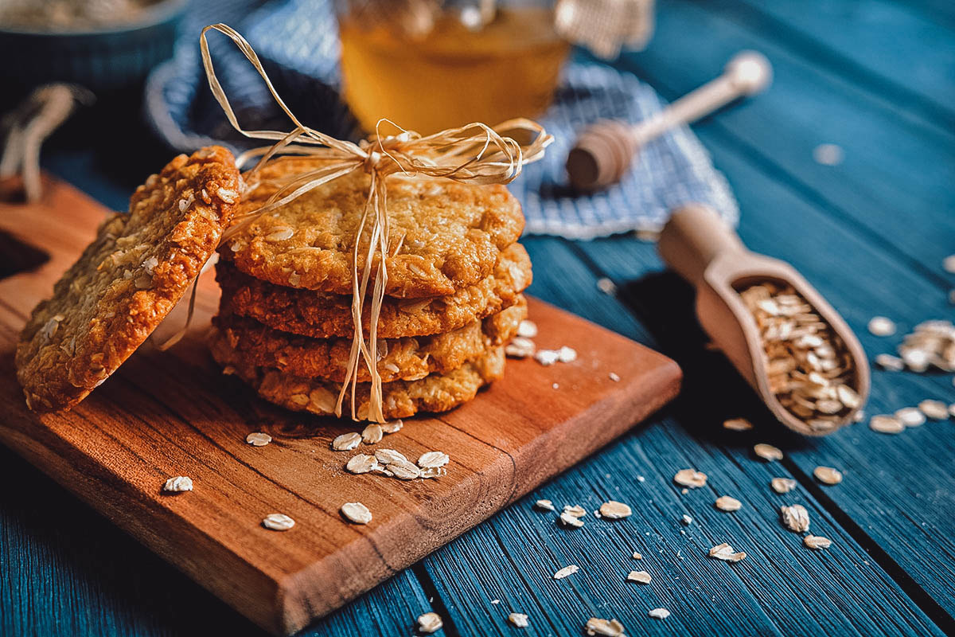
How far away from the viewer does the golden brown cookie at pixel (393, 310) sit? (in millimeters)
335 millimetres
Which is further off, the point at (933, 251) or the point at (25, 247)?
the point at (933, 251)
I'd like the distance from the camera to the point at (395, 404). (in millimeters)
344 millimetres
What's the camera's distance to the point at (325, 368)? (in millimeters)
339 millimetres
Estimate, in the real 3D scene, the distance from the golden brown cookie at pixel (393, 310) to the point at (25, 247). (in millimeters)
145 millimetres
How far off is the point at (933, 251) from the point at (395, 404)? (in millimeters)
232 millimetres
